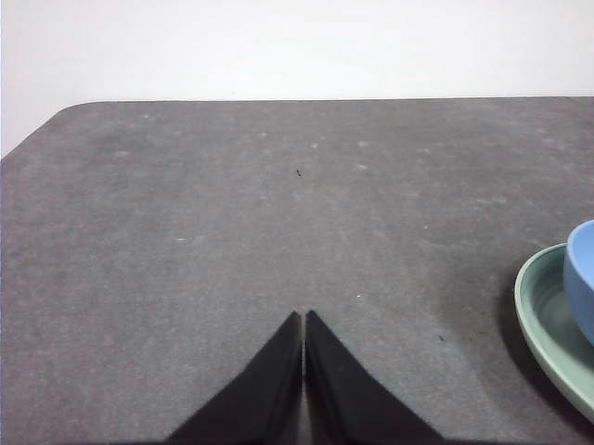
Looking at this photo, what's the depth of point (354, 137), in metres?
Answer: I'd say 0.569 m.
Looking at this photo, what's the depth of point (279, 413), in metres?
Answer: I'd say 0.082 m.
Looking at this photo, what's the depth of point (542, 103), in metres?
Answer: I'd say 0.712 m.
